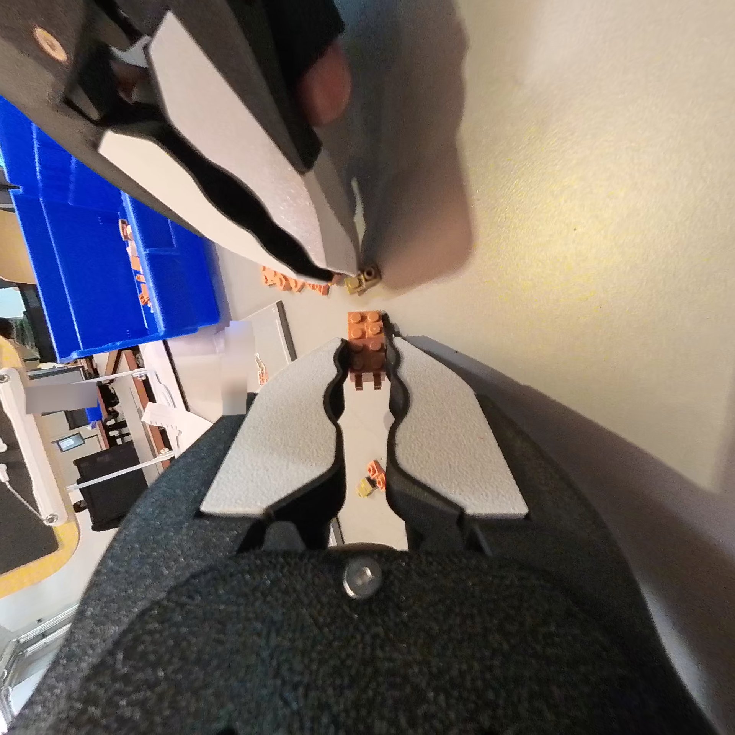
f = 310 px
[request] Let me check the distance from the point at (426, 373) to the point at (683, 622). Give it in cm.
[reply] about 10.7 centimetres
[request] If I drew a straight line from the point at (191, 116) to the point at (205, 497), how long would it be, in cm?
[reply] about 10.1 centimetres
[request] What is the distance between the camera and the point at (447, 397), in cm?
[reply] about 9.3 centimetres
